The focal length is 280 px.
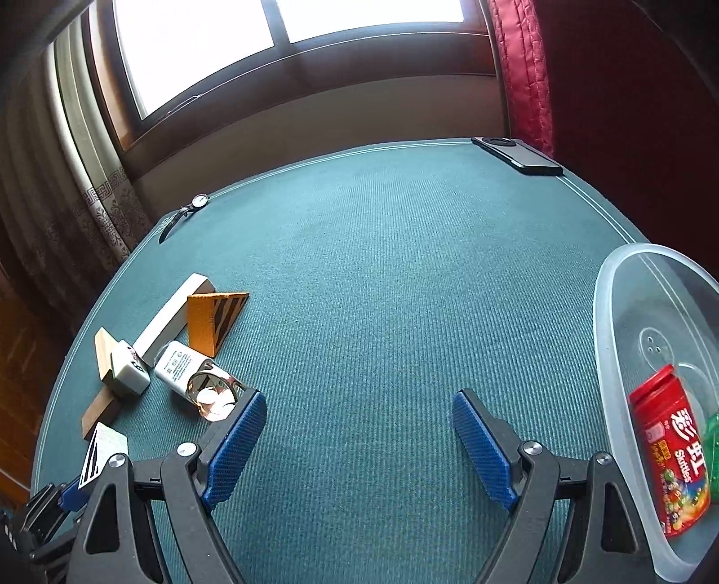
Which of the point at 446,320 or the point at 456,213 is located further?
the point at 456,213

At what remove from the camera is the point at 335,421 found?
12.8 cm

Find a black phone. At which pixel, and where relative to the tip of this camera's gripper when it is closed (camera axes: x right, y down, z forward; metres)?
[517, 155], offset (0.216, -0.260, 0.163)

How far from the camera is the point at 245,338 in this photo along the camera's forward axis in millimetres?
176

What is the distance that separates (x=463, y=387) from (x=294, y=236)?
0.20 m

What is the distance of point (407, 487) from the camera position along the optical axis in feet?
0.33

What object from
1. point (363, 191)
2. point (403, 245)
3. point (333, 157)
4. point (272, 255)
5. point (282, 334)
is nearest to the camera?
point (282, 334)

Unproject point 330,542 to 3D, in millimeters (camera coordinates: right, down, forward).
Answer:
(-13, 97, 89)

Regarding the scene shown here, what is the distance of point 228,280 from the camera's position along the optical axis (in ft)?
0.74

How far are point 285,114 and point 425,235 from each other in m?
0.53

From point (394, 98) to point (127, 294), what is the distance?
2.031 feet

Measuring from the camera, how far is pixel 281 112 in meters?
0.49

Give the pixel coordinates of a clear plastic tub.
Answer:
(630,314)

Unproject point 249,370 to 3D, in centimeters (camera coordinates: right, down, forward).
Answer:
(-6.8, 3.3, 15.8)

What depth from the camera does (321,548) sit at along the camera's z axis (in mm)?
88

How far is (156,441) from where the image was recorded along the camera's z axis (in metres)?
0.13

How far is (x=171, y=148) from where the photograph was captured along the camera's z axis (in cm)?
51.5

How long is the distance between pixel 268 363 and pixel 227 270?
0.13 m

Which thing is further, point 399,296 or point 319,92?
point 319,92

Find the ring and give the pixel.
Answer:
(215, 391)
